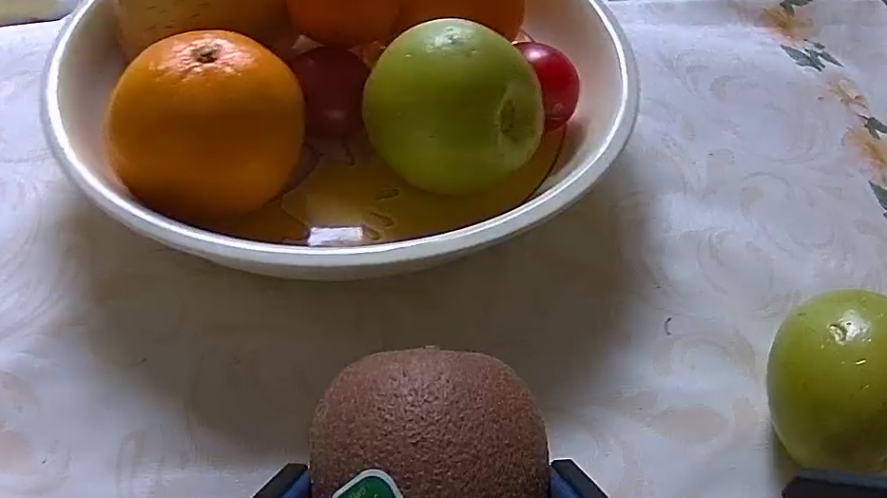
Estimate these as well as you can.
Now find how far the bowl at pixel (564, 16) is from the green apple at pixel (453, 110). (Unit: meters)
Around 0.095 meters
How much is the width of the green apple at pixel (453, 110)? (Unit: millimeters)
Around 48 millimeters
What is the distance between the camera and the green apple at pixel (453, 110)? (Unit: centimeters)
Around 18.3 centimeters
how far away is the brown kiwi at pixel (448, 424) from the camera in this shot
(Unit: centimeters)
Around 12.7 centimeters
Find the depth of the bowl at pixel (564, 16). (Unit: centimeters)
Around 24.4 centimeters
